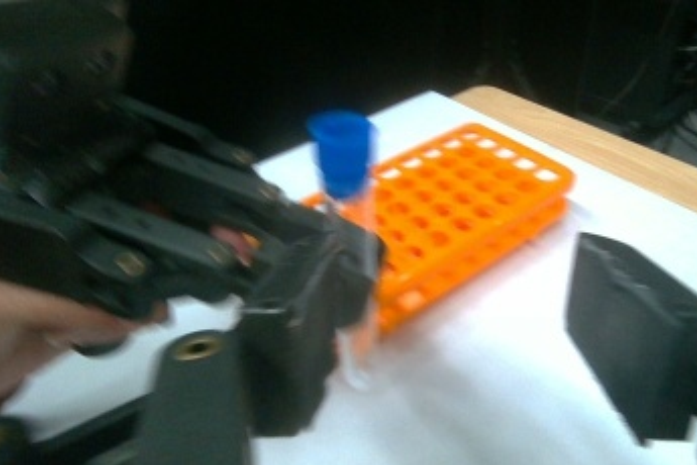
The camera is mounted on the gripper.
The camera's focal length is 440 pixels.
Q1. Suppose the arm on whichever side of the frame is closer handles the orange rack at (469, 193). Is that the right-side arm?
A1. Yes

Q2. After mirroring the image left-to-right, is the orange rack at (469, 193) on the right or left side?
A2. Left

